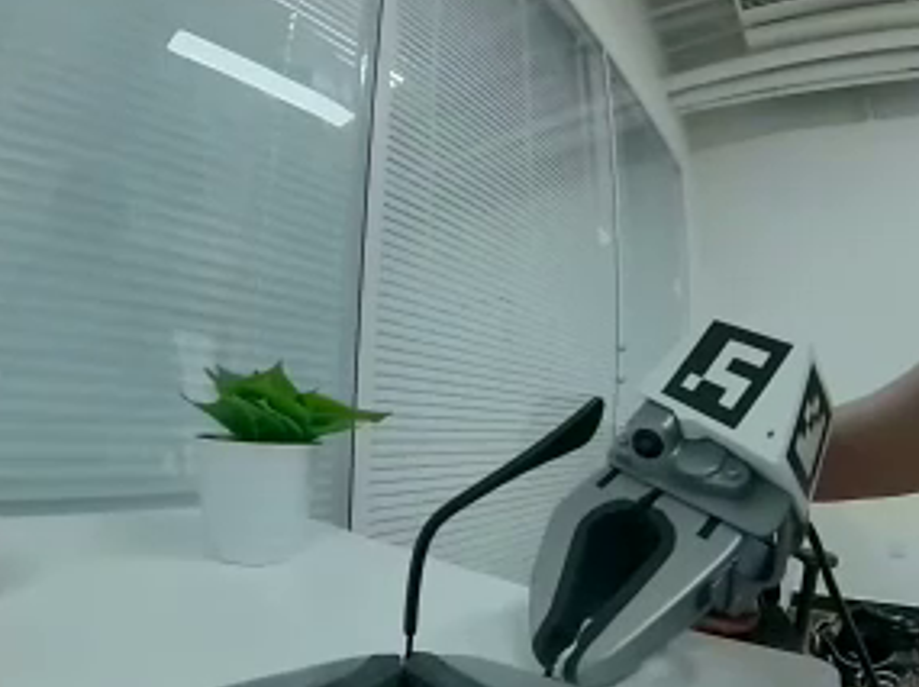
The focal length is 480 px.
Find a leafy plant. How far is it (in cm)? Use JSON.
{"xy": [269, 411], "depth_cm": 34.5}
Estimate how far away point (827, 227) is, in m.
1.928
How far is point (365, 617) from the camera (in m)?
0.288
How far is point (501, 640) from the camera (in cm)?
26.6
